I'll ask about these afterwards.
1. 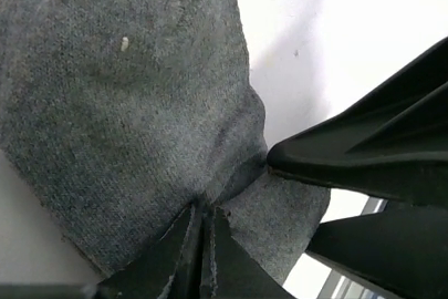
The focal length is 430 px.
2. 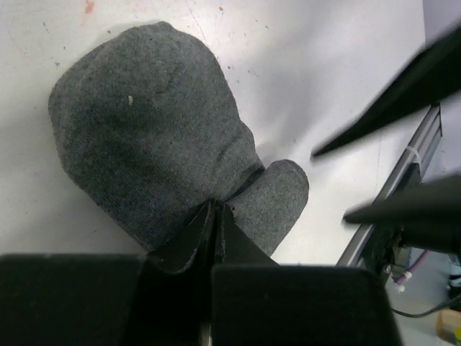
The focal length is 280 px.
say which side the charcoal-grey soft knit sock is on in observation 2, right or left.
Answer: Left.
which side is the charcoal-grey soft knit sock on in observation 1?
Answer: Left.
